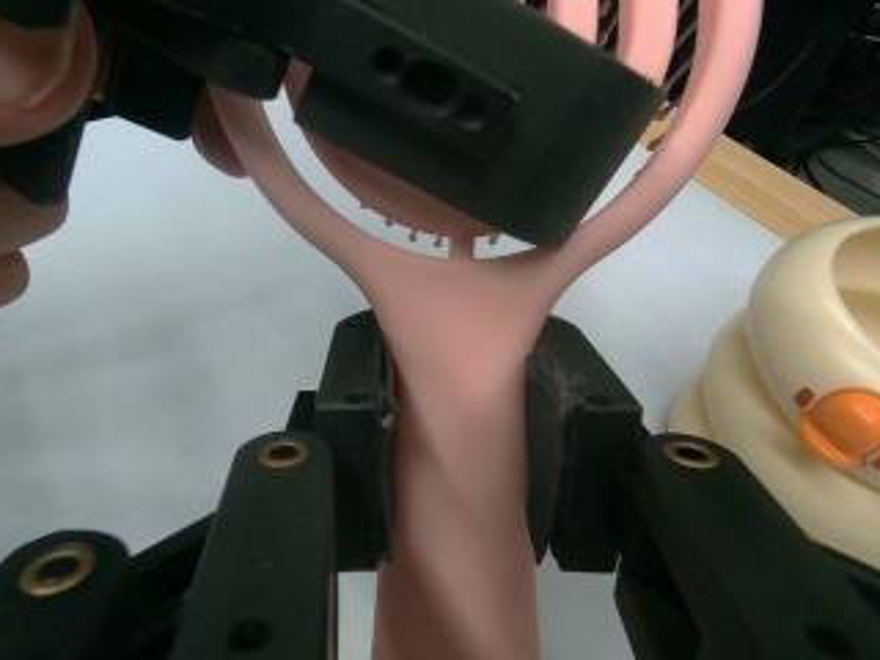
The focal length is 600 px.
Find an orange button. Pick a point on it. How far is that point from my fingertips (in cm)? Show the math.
Where the fingertips would meet: pixel (439, 364), depth ~ 11.2 cm
Orange button: pixel (848, 419), depth ~ 14.9 cm
Forward = object depth - fingertip depth = 14.9 - 11.2 = 3.7 cm
Right of the fingertips ~ 10.5 cm
Down from the fingertips ~ 1.6 cm
Distance = sqrt(forward**2 + right**2 + down**2) = sqrt(3.7**2 + 10.5**2 + 1.6**2) = 11.2 cm
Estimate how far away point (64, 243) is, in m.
0.311
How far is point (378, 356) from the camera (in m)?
0.089
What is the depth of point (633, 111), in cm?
6.8
